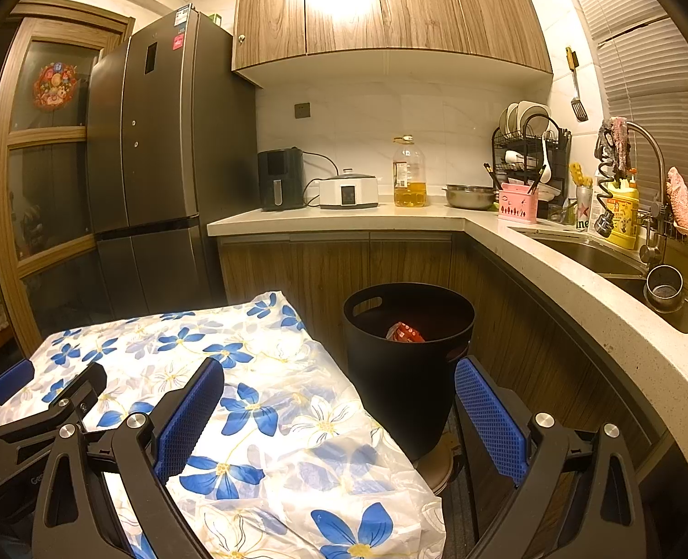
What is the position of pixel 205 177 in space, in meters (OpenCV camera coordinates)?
(-0.561, -0.419, 1.002)

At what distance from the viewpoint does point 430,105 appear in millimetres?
1268

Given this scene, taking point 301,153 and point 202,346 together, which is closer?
point 202,346

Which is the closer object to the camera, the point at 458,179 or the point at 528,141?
the point at 528,141

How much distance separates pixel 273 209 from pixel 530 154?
1.235 m

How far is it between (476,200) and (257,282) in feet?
3.434

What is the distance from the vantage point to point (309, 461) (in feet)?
0.876

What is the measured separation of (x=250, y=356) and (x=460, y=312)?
0.388 m

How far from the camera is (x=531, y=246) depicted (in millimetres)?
504

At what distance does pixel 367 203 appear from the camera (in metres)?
1.219

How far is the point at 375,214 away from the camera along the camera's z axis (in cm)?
100.4

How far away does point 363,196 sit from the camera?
120.2 cm

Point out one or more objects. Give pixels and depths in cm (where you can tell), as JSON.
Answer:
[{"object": "L-shaped counter", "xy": [477, 222], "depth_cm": 79.0}, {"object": "steel bowl", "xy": [471, 197], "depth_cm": 118.5}, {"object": "dish rack", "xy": [529, 149], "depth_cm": 96.0}, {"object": "sink", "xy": [614, 263]}, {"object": "oil bottle", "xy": [409, 172], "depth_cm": 121.2}, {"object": "air fryer", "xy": [280, 180], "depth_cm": 125.4}]

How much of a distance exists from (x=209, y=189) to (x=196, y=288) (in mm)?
413

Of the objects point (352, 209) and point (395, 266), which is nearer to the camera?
point (395, 266)

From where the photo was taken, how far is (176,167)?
2.793ft

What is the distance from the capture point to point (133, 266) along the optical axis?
1.027 m

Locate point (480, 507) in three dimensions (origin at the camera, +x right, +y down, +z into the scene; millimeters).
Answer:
(322, 528, 437)
